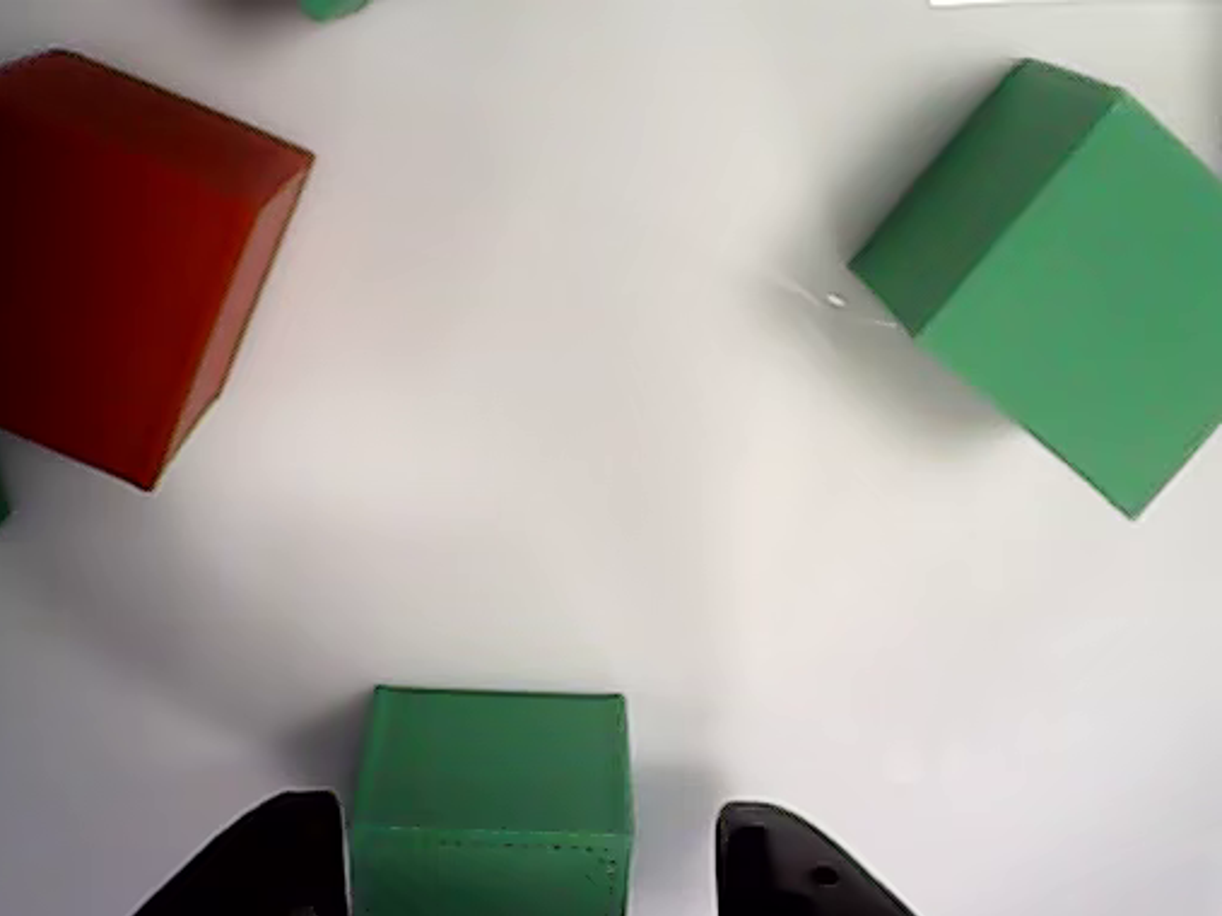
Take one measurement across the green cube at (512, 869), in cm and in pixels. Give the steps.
Actual size ≈ 2.1 cm
Endpoints: (349, 864), (628, 873)
Apparent size = √((628 - 349)² + (873 - 864)²) = 279 px
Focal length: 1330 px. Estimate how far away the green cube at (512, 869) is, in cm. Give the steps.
Distance = focal length · actual size / apparent size = 1330 · 2.1 / 279 = 10.0 cm
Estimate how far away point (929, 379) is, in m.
0.097
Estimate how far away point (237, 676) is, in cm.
10.7
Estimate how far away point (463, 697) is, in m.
0.108
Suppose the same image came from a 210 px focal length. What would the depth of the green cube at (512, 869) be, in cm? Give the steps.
Distance = focal length · actual size / apparent size = 210 · 2.1 / 279 = 1.6 cm
